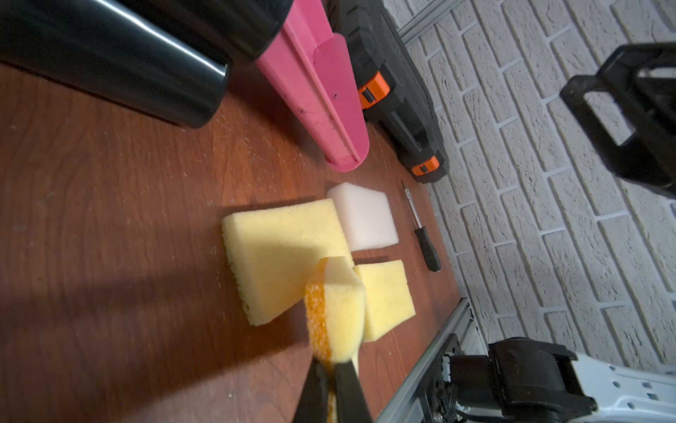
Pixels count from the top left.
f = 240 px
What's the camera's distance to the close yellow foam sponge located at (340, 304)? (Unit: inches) Estimated at 3 in.
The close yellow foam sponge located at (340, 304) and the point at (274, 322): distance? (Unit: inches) It comes to 4 in.
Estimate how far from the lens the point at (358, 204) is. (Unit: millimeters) Close to 272 mm.
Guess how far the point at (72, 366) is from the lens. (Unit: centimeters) About 10 cm from the camera.
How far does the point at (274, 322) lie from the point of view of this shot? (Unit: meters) I'd estimate 0.17 m.
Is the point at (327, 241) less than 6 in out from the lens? no
